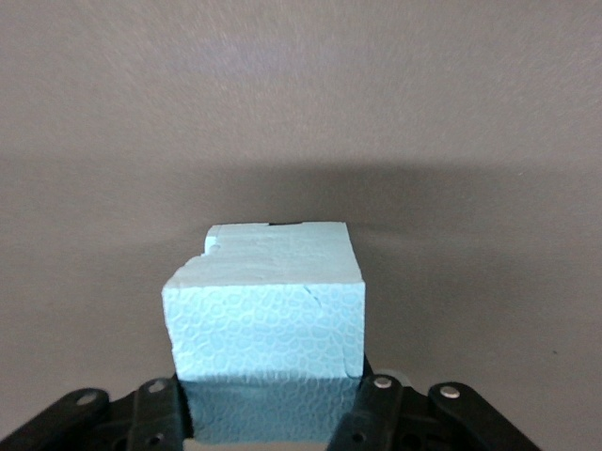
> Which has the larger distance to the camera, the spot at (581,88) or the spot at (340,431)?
The more distant is the spot at (581,88).
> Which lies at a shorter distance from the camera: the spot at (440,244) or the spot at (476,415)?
The spot at (476,415), it seems.
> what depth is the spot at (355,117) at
15.1 cm from the camera.
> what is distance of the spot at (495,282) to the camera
The camera is 17.1 cm from the spot at (495,282).
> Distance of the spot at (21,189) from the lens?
About 16.1 cm from the camera.
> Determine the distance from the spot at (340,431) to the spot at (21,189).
Close to 16.8 cm.
